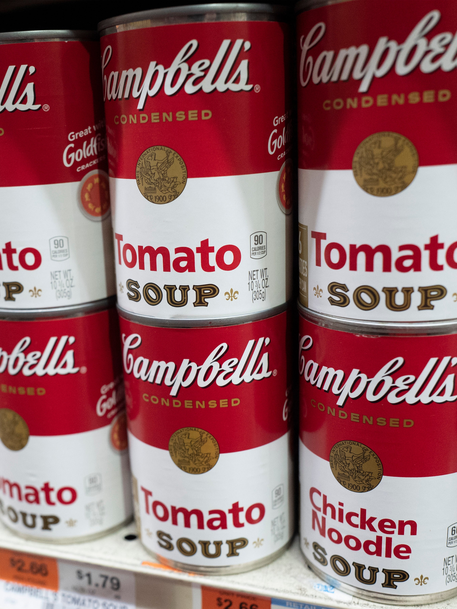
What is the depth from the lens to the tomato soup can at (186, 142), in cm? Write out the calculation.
Edges: (194, 5), (208, 319)
Physical size across the view: about 10.5 cm
Size in the image = sqrt((208 - 194)^2 + (319 - 5)^2) = 314 px
Focal length: about 730 px
Depth = focal length * physical size / size in the image = 730 * 10.5 / 314 = 24.4 cm
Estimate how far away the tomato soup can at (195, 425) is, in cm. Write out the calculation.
Edges: (205, 326), (213, 572)
Physical size across the view: about 9.2 cm
Size in the image = sqrt((213 - 205)^2 + (572 - 326)^2) = 246 px
Depth = focal length * physical size / size in the image = 730 * 9.2 / 246 = 27.3 cm
